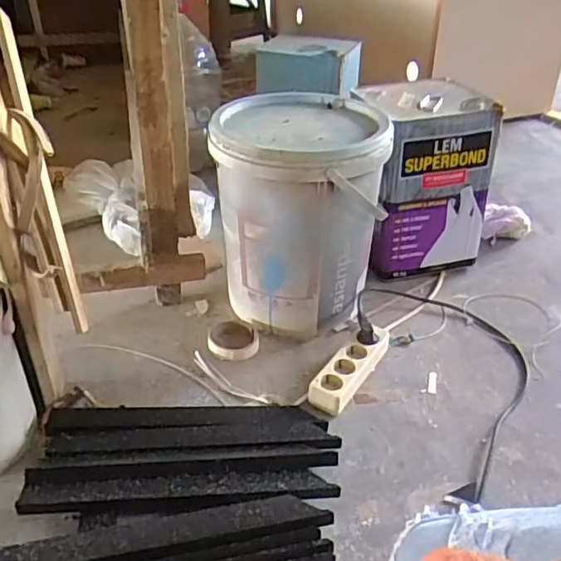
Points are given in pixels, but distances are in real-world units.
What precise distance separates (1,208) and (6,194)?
0.061ft

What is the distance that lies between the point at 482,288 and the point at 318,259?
15.64 inches

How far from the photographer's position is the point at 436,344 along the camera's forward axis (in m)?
1.056

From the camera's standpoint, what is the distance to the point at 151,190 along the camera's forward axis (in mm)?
1006

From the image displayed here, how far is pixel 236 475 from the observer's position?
786 millimetres

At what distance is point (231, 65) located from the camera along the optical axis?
90.48 inches

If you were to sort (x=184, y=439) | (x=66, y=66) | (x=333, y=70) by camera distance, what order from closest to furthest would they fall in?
1. (x=184, y=439)
2. (x=333, y=70)
3. (x=66, y=66)

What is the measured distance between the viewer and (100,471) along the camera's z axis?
0.777m

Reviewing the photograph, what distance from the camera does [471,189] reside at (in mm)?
1120

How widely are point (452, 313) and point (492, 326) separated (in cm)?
7.5

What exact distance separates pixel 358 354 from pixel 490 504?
30.1 centimetres

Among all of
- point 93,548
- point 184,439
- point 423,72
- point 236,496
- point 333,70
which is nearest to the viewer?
point 93,548

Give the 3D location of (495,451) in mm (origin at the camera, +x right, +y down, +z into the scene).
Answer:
(313, 250, 865)

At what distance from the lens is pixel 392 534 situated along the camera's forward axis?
0.754m

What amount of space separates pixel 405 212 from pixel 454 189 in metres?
0.099

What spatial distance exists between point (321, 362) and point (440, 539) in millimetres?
472

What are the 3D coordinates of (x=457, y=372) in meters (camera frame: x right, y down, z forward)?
(0.299, 0.155, 1.002)

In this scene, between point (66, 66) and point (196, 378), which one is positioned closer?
point (196, 378)

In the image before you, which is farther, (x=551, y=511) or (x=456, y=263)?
(x=456, y=263)

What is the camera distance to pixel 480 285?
1182 millimetres

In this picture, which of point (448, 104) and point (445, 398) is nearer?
point (445, 398)

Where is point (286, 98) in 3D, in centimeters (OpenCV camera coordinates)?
(1.1, -32.7, 106.5)

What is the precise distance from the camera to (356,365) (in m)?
0.952
